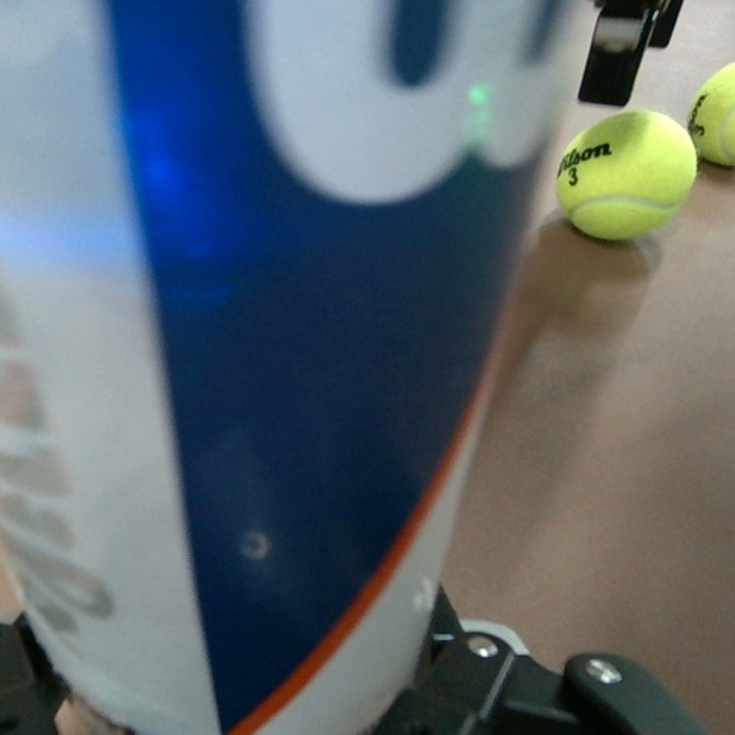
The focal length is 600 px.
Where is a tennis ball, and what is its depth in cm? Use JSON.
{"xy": [627, 172], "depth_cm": 29.9}
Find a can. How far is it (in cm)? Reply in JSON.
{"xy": [187, 248], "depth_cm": 11.2}
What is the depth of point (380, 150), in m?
0.119
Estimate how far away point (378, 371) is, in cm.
13.0
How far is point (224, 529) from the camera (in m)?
0.118
